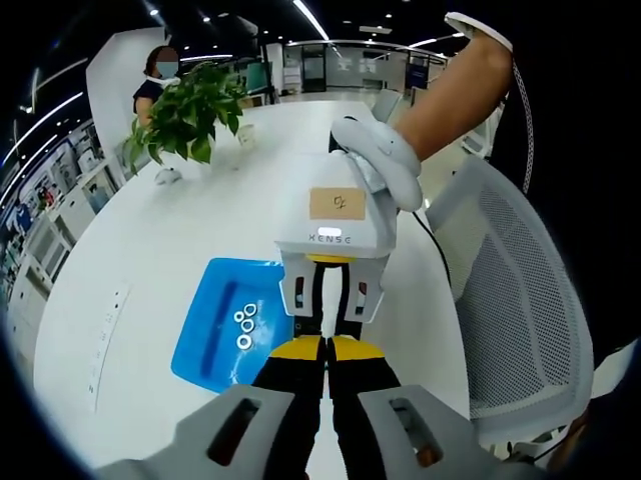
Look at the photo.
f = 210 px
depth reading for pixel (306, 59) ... 176 inches
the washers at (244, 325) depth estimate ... 10 inches
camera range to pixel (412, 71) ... 153 inches
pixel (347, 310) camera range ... 6 inches
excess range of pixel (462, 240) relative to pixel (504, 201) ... 3 inches
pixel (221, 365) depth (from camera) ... 8 inches
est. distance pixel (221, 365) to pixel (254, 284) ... 5 inches
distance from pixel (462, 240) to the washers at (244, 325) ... 15 inches
